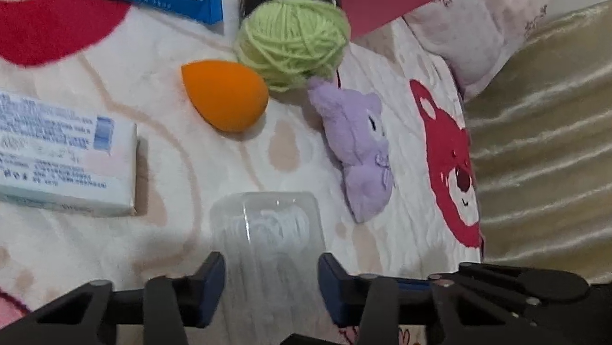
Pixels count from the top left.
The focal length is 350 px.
> A person faces the camera. To push the orange sponge toward the purple plush, which way should they slide it, their right or left?
Options: right | left
left
> Scanning the image like a line of English text, which would you come to first, the orange sponge or the purple plush?
Options: the purple plush | the orange sponge
the orange sponge
